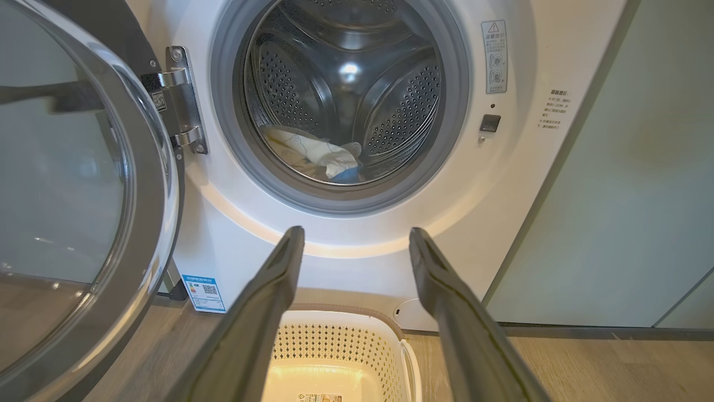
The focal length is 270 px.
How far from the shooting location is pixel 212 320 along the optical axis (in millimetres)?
629

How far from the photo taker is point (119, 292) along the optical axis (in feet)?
0.792

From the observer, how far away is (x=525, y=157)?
356 mm

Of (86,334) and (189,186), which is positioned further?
(189,186)

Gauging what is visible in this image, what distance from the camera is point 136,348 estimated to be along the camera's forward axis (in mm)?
569

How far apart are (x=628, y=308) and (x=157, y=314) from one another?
3.402 ft

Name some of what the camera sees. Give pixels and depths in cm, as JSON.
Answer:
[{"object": "small blue sticker", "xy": [203, 291], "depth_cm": 56.3}, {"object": "basket", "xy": [334, 341], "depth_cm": 52.4}, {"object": "door", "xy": [151, 223], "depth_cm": 25.8}, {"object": "clothes", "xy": [318, 159], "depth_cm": 57.6}]

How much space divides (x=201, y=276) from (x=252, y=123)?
12.96 inches

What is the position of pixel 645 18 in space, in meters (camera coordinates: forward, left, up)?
(0.261, -0.300, 0.183)

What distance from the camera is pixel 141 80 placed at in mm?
276

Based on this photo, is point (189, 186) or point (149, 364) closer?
point (189, 186)

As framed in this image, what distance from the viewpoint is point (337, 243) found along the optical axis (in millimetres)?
480

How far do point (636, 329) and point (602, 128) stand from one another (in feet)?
2.069

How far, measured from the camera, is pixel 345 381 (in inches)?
20.44

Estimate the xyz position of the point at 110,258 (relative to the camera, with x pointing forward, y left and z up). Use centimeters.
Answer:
(26.8, 24.7, -6.4)

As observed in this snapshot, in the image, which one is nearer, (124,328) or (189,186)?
(124,328)

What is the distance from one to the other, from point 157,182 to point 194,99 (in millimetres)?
155

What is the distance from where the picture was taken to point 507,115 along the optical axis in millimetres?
343
